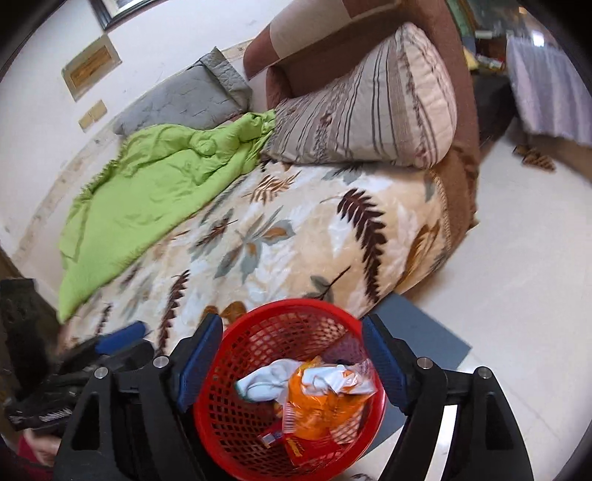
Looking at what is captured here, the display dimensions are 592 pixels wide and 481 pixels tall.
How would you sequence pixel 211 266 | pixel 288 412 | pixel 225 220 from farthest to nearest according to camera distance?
pixel 225 220 > pixel 211 266 > pixel 288 412

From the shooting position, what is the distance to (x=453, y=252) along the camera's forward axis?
0.65 meters

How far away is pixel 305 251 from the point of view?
0.33 metres

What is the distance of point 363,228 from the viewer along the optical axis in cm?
31.5

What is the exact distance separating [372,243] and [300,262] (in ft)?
0.35

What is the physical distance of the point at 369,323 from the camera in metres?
0.10

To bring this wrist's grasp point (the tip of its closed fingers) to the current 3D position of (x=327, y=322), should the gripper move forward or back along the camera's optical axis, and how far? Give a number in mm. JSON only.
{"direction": "forward", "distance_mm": 116}

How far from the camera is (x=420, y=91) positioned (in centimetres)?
24.6

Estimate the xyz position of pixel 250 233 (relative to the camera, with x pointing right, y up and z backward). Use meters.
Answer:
(-0.078, 0.042, -0.422)

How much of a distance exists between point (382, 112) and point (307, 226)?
237mm

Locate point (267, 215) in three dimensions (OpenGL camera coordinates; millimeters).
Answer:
(-48, 80, -443)

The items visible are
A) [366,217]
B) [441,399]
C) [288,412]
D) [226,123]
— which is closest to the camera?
[441,399]

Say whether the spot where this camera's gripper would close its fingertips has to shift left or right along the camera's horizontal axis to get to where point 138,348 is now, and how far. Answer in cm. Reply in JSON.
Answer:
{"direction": "left", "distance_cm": 10.9}

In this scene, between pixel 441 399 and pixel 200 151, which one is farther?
pixel 200 151

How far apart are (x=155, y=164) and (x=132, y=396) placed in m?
0.97

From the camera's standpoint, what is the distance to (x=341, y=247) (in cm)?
30.9

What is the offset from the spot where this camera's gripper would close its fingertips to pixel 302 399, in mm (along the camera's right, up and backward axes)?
(8, -93, -46)

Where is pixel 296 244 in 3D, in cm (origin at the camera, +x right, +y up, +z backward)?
(0.7, 1.6, -34.1)

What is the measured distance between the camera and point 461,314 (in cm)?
51.1

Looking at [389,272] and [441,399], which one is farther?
[389,272]

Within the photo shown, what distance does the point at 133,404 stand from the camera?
5.7 centimetres

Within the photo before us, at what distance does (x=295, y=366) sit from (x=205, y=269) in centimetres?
24.1

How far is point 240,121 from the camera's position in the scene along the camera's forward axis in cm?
63.1

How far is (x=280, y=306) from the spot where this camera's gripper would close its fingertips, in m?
0.13

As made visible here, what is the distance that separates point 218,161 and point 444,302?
2.848 ft

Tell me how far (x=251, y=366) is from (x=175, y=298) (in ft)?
0.66

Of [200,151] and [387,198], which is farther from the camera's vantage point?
[200,151]
